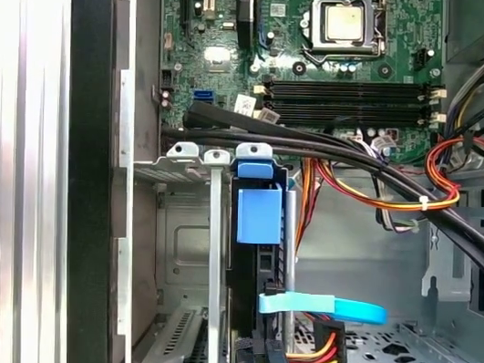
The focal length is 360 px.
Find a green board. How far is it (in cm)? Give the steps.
Position in the image: (415, 8)
Opposite edges: (162, 57), (441, 57)
Apparent span = 441 - 162 = 279 px
Real span ≈ 24.6 cm
Depth = focal length * real span / apparent span = 360 * 24.6 / 279 = 31.7 cm
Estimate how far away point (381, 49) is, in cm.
31.2
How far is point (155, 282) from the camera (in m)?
0.318
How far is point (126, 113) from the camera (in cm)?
16.3
